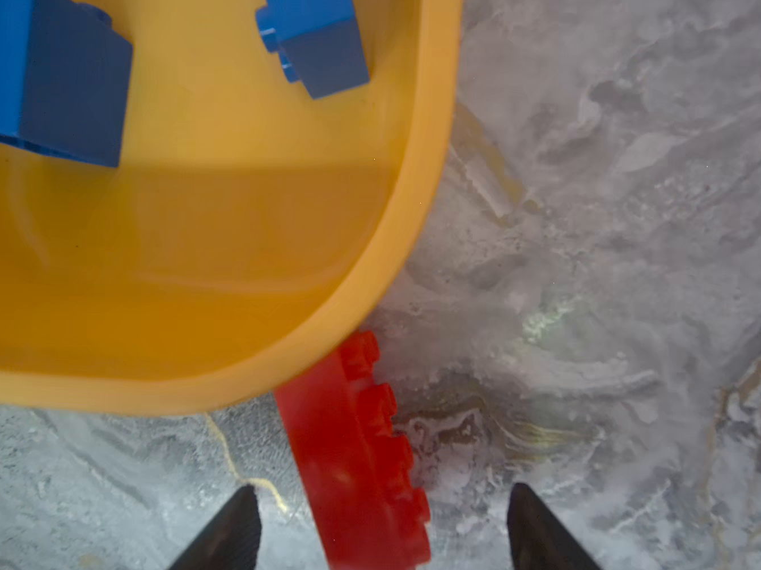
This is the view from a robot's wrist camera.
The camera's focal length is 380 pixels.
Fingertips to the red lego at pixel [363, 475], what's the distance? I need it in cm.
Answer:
0.8 cm
